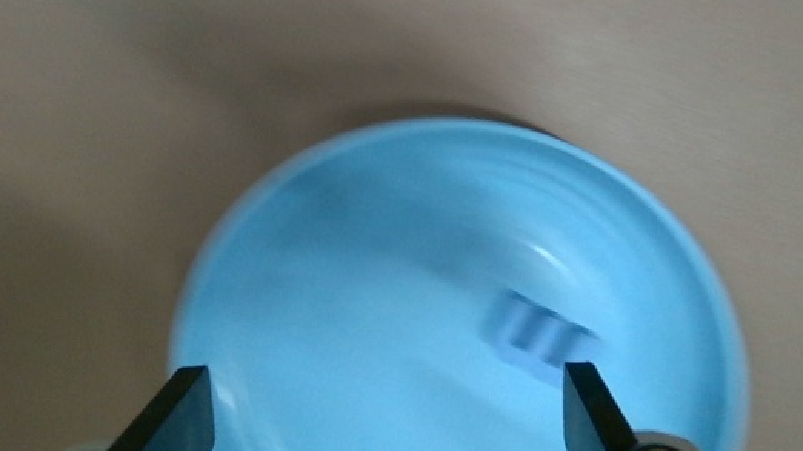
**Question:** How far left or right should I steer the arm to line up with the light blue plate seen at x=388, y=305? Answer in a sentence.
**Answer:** Measured left/right from the fingertips, the light blue plate sits 0.4 cm to the left.

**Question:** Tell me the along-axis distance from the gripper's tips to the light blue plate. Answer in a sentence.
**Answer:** In the pointing direction, the distance still to close between the jaws and the light blue plate is 6.1 cm.

